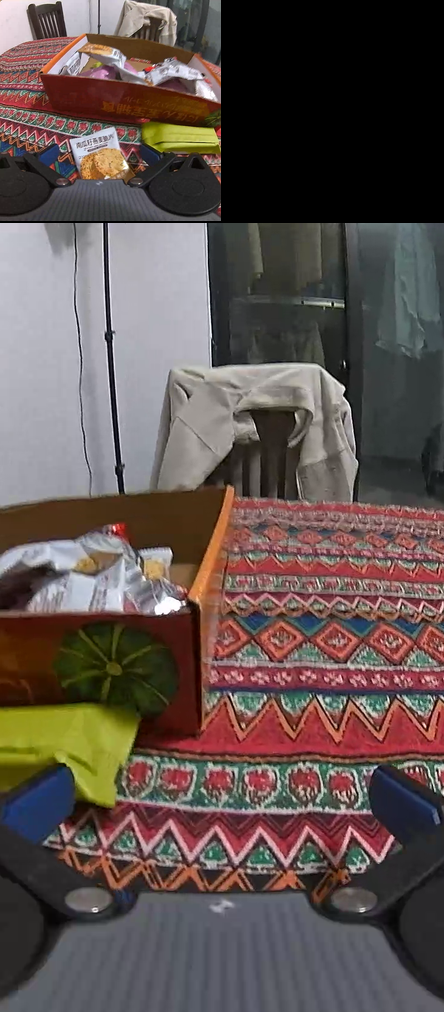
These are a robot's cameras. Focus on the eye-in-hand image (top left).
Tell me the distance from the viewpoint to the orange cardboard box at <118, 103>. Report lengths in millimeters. 170 mm
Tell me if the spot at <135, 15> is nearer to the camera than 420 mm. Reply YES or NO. NO
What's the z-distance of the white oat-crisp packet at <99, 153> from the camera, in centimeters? 13.2 cm
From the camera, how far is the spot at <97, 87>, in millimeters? 152 mm
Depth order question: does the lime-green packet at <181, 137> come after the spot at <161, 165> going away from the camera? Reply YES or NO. YES
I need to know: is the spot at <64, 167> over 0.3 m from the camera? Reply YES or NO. NO
